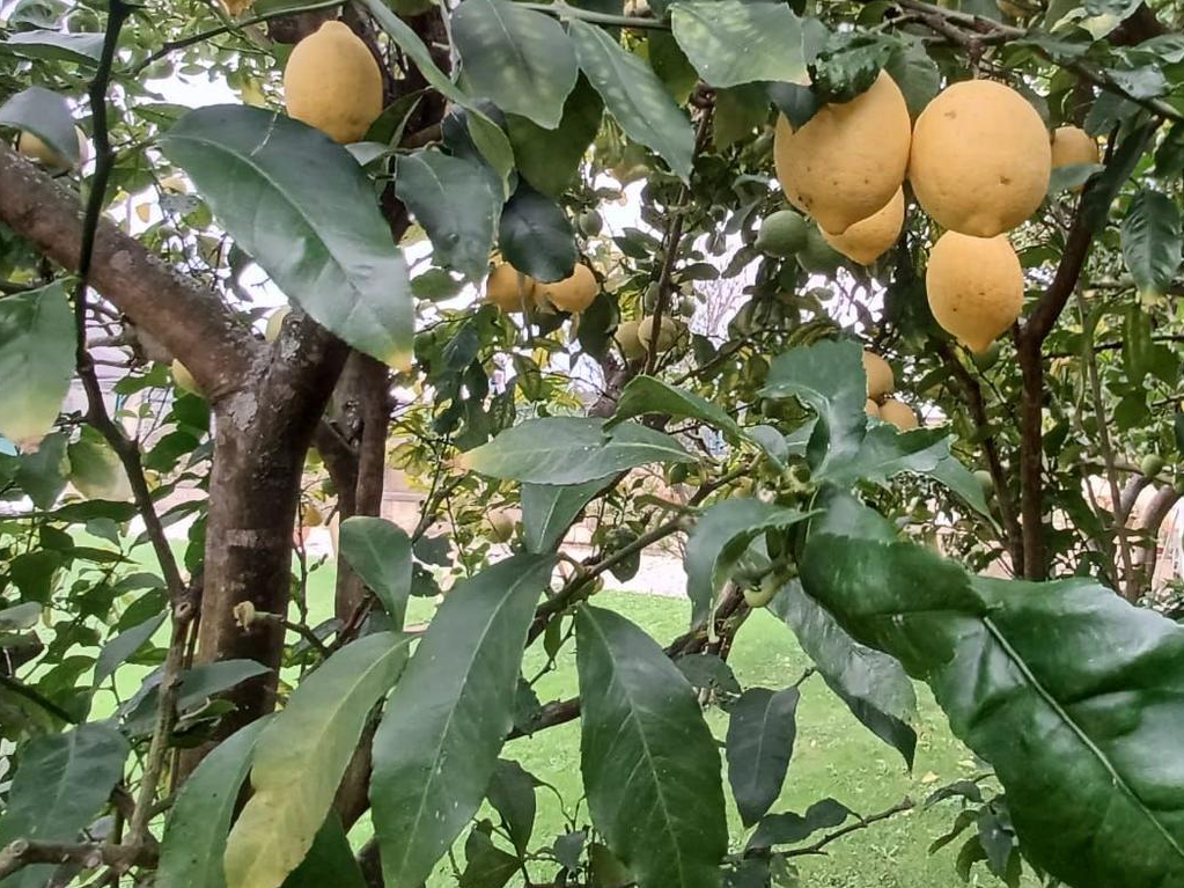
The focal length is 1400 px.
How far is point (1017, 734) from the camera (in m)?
0.37
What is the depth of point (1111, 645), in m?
0.37
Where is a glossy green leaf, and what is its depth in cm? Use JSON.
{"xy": [1097, 720], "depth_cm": 36.7}
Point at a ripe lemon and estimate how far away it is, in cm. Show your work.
Position in the image: (845, 155)
Endpoints: (794, 204), (901, 102)
Size in pixels = √((901 − 794)² + (204 − 102)²) = 148 px
Actual size ≈ 6.5 cm
Distance from the camera = focal length × actual size ÷ size in pixels = 1400 × 6.5 ÷ 148 = 61.5 cm
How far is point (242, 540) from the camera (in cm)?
74.1
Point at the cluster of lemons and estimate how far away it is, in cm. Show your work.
Position in the image: (947, 181)
Endpoints: (776, 127), (1023, 220)
Size in pixels = √((1023 − 776)² + (220 − 127)²) = 264 px
Actual size ≈ 12.1 cm
Distance from the camera = focal length × actual size ÷ size in pixels = 1400 × 12.1 ÷ 264 = 64.2 cm
